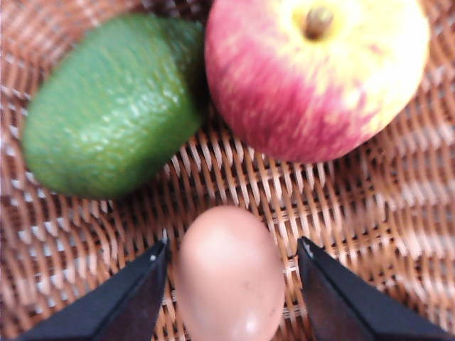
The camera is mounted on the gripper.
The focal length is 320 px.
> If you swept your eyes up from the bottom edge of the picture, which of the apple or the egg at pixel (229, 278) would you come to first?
the egg
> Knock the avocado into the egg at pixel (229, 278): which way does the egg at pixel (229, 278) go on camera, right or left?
right
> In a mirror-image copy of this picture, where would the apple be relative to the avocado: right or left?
left
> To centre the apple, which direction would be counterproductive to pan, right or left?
left
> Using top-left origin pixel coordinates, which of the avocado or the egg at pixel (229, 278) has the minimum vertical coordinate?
the avocado
